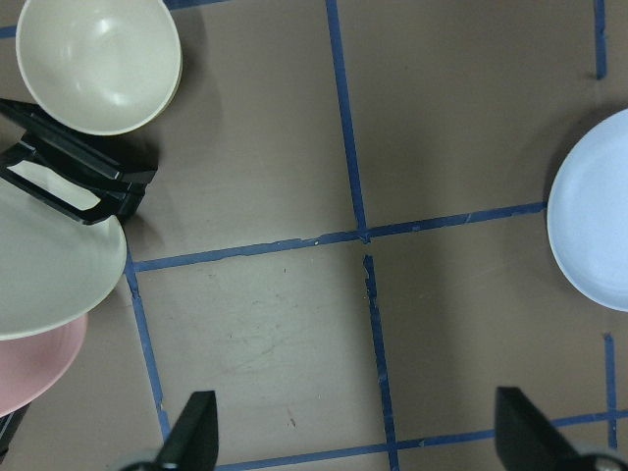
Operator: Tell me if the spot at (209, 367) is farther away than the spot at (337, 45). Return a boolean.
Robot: True
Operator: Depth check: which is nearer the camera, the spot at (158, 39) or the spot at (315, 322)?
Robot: The spot at (158, 39).
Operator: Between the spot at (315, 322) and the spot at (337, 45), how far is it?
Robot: 27.2 cm.
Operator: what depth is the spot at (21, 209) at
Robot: 40.8 cm.
